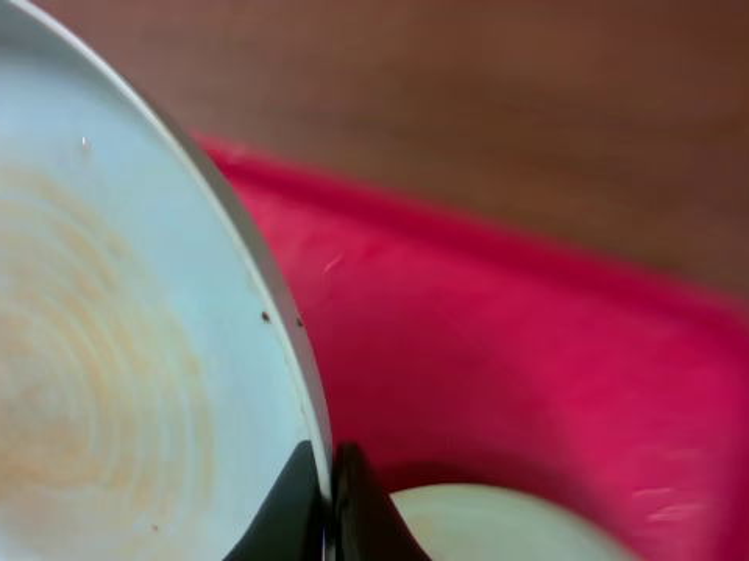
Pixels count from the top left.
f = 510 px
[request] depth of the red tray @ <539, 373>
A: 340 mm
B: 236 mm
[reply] B
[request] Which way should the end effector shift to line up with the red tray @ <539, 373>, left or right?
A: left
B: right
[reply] B
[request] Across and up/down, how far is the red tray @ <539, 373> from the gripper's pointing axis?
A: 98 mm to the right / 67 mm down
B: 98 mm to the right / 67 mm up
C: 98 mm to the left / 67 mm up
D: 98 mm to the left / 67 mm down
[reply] A
